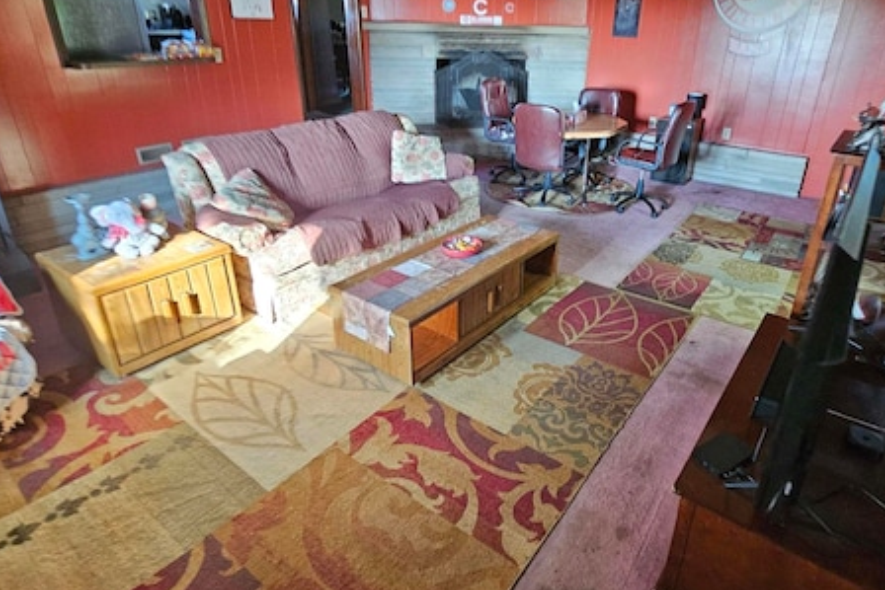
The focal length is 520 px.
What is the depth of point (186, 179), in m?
2.736
